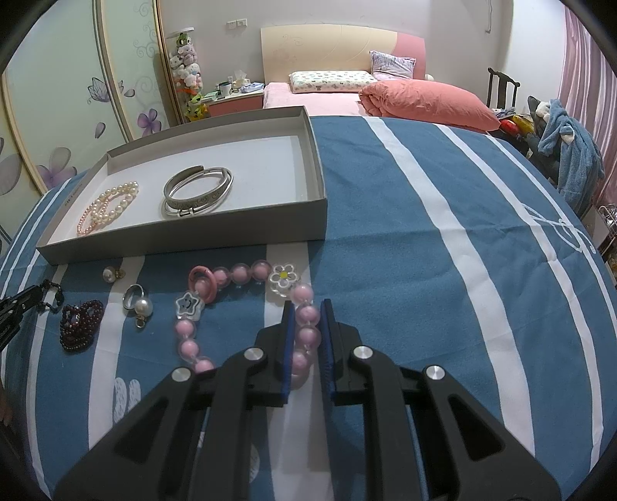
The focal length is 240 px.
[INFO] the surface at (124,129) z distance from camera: 102 centimetres
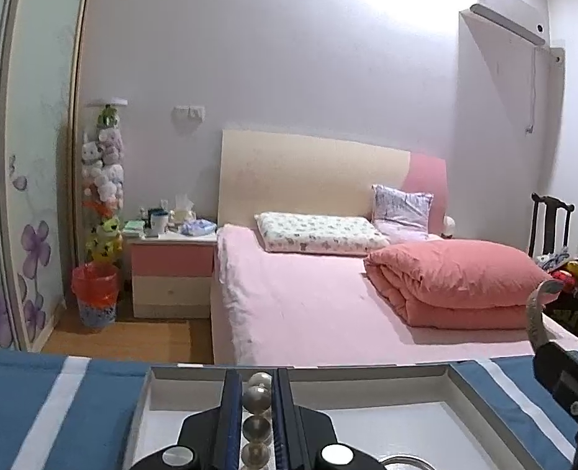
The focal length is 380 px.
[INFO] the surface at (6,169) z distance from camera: 115 centimetres
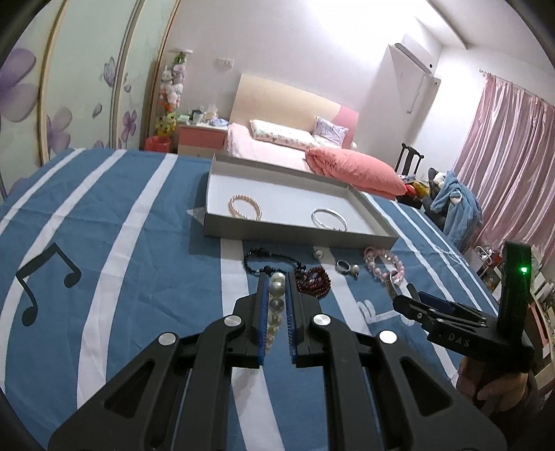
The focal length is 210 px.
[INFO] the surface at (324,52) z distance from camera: 174 centimetres
